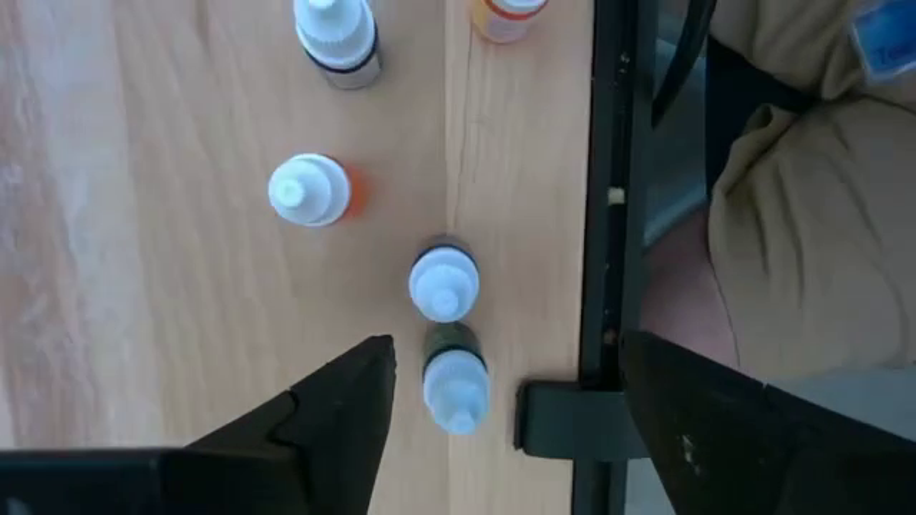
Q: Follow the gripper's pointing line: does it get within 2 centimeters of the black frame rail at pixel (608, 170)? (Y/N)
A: N.
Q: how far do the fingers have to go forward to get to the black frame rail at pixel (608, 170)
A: About 4.8 centimeters.
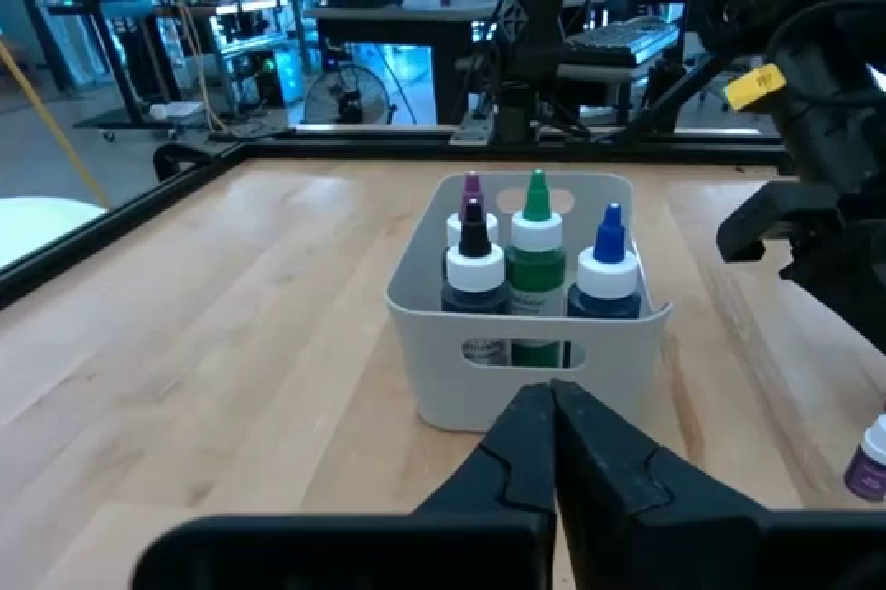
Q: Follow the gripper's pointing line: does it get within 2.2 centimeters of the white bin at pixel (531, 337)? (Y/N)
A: N.
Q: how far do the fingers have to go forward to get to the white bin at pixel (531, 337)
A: About 12.8 centimeters.
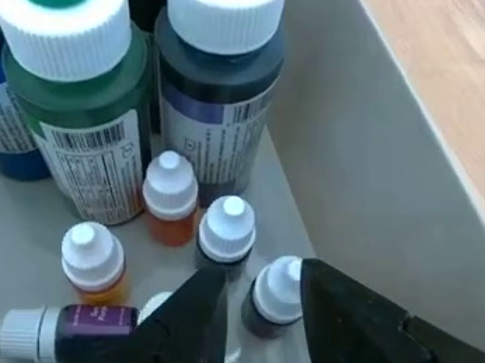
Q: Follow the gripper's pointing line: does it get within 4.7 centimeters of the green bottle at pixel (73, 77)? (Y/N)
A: N.
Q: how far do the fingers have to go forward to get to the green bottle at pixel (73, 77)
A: About 0.6 centimeters.
